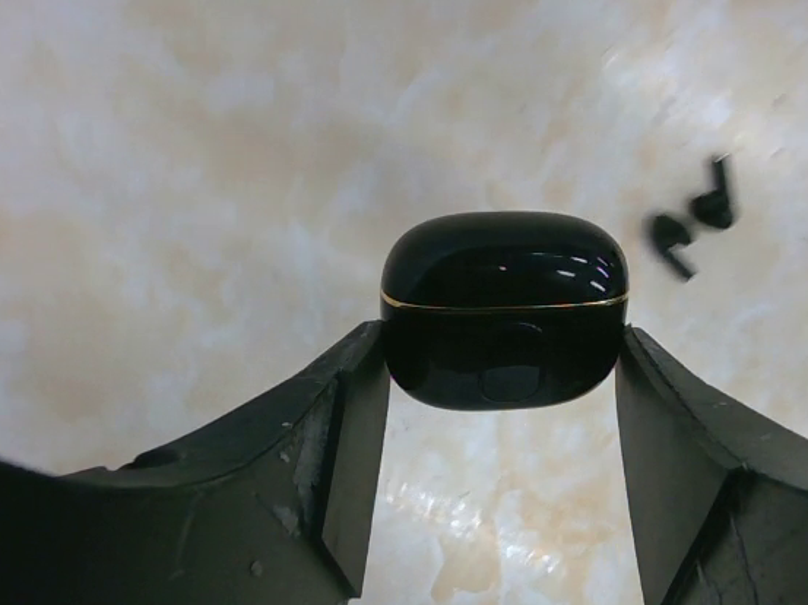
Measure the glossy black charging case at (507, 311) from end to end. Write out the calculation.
True span ≈ 5.0 cm
Endpoints: (382, 311), (624, 311)
Apparent span = 624 - 382 = 242 px
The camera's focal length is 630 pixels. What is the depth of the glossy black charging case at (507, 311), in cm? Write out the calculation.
Distance = focal length * true span / apparent span = 630 * 5.0 / 242 = 13.0 cm
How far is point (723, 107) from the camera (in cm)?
26.5
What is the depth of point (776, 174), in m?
0.27
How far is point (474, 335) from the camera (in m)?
0.13
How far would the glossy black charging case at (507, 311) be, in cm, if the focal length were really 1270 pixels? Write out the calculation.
Distance = focal length * true span / apparent span = 1270 * 5.0 / 242 = 26.2 cm
